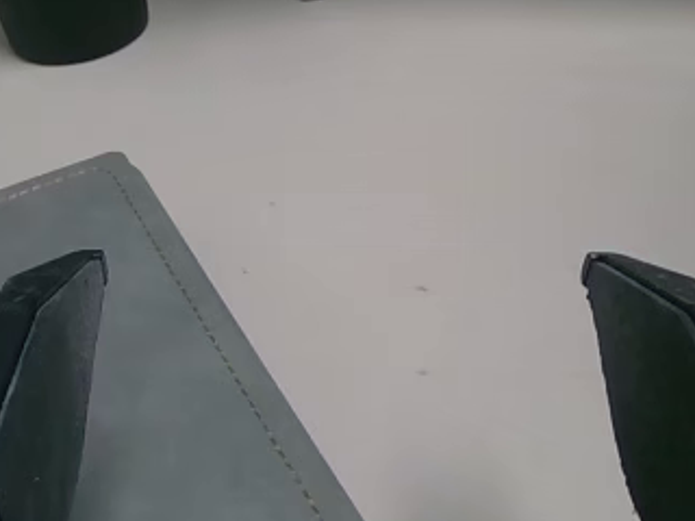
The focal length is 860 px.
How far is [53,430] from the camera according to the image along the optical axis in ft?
0.32

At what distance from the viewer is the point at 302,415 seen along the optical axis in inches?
7.96

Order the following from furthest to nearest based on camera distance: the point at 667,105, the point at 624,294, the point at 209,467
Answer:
the point at 667,105 > the point at 209,467 > the point at 624,294

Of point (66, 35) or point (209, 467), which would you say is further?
point (66, 35)

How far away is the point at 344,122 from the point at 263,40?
7.0 centimetres

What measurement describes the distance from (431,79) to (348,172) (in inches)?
2.40

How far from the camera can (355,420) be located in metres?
0.20

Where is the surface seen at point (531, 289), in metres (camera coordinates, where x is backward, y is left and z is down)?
(-0.227, -0.048, 0.007)

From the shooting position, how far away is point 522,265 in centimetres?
23.4

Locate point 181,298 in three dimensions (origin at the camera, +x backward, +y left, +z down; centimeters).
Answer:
(-19.9, 3.9, 0.9)

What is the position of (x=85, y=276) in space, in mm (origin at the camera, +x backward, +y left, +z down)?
(-115, 36, 2)

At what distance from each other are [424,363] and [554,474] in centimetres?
4.1

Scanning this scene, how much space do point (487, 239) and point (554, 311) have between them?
0.103ft

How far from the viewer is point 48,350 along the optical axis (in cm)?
10.0

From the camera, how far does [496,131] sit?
281mm

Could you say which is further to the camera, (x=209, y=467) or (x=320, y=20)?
(x=320, y=20)

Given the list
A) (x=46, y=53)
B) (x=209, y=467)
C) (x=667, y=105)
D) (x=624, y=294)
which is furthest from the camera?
(x=46, y=53)

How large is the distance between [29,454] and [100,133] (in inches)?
8.83

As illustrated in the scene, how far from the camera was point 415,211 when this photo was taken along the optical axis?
0.25 m

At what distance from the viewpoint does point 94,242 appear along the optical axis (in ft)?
0.70

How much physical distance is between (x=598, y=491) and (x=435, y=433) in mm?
36

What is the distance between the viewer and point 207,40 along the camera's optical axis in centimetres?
34.1

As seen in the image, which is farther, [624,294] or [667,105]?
[667,105]
